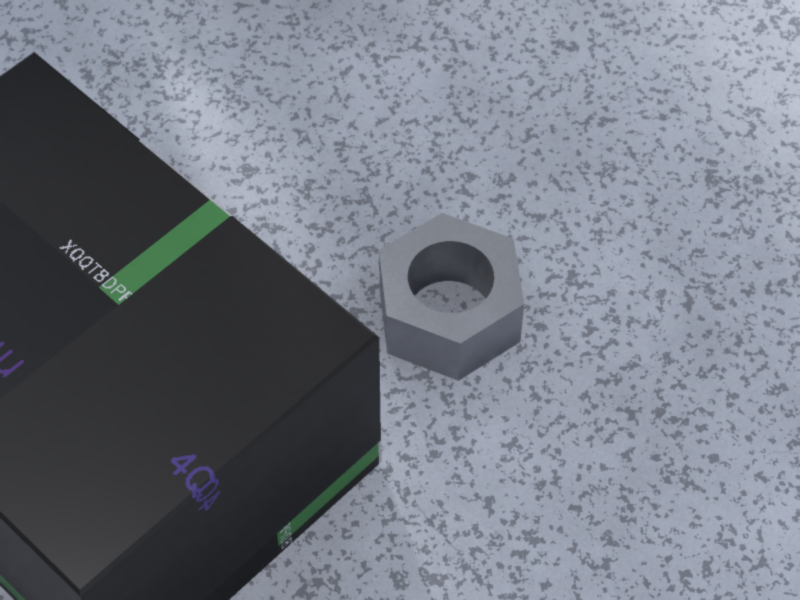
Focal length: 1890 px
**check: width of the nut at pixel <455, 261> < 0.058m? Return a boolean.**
true

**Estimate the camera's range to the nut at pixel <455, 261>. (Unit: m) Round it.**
0.45m

